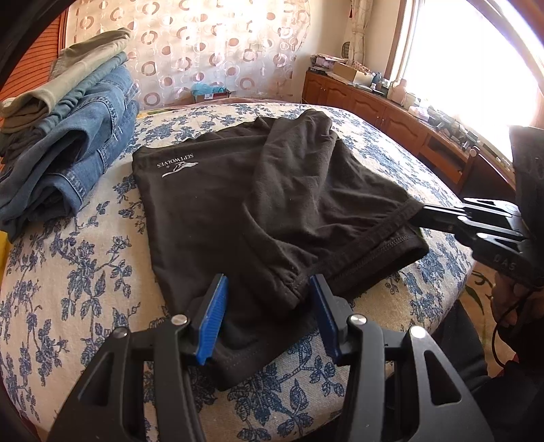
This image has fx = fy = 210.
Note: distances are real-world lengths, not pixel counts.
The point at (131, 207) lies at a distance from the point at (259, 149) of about 153 mm.
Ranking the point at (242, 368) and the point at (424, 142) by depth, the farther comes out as the point at (424, 142).
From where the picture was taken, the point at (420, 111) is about 1009 mm away.
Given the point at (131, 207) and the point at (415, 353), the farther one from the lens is the point at (131, 207).
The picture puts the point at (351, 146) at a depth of 305 mm.
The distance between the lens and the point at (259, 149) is 233 mm.
